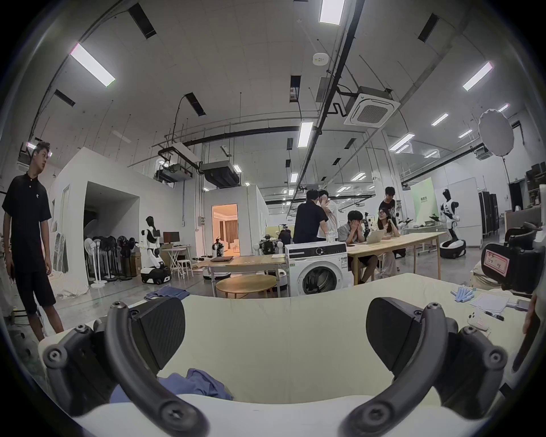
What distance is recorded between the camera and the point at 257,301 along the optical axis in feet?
3.169

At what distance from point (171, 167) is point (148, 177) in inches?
36.01

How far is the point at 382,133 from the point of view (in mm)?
5866

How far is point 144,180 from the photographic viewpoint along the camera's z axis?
406.7 centimetres

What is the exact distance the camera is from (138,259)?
351.7 centimetres

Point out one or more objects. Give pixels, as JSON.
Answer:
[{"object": "phone", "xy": [477, 321]}, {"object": "shirt", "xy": [194, 384]}]

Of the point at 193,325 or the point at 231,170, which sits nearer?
the point at 193,325

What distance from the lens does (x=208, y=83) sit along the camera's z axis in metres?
3.382

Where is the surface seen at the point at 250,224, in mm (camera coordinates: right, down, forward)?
(-909, 227, 6543)

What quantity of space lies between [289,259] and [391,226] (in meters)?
1.987

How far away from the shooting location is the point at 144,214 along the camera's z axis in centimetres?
400.2

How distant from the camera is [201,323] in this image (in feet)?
2.078

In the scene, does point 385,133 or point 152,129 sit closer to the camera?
point 152,129

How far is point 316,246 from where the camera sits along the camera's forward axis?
1533 mm

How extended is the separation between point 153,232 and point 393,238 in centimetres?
469.6

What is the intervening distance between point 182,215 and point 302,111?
239.79 inches

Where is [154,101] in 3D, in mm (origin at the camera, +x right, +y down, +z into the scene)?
(-3827, -3802, 3366)

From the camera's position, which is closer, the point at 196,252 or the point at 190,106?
the point at 190,106
